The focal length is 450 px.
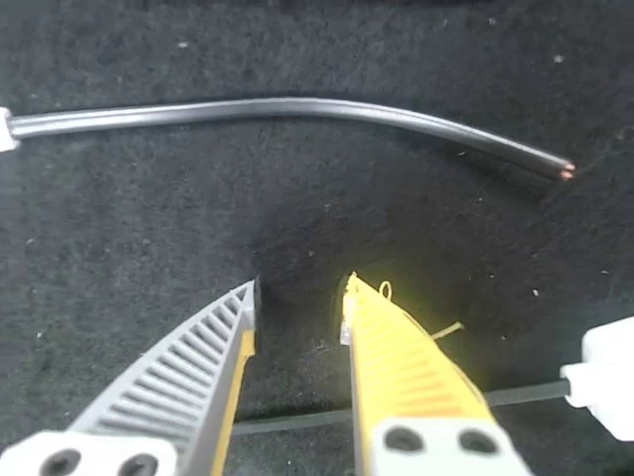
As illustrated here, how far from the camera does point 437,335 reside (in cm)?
13.1

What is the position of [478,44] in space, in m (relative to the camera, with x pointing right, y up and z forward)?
(0.042, 0.045, 0.110)

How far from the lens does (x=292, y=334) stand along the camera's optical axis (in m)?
0.129

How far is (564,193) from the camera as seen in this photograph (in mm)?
121

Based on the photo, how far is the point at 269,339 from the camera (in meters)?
0.129

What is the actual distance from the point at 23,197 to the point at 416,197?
4.00 inches

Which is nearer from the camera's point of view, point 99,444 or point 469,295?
point 99,444

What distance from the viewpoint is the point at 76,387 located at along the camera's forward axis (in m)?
0.130

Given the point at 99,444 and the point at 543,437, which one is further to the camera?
the point at 543,437

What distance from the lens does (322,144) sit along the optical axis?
4.52 inches

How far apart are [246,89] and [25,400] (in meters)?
0.109

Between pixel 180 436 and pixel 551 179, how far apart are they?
0.353 ft

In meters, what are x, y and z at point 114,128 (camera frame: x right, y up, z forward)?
(-0.047, 0.025, 0.111)

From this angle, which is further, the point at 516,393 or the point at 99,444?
the point at 516,393

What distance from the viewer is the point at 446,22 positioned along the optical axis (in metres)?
0.109

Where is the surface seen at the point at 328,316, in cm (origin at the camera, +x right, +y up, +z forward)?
(0.7, -2.4, 12.8)

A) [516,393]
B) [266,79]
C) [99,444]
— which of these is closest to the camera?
[99,444]

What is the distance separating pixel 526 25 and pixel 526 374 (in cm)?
9.7

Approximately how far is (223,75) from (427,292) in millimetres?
79

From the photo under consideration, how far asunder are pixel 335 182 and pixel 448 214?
0.105ft

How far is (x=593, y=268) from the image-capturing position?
127mm

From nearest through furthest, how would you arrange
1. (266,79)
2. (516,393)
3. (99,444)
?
(99,444) < (266,79) < (516,393)

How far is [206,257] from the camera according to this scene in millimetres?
121
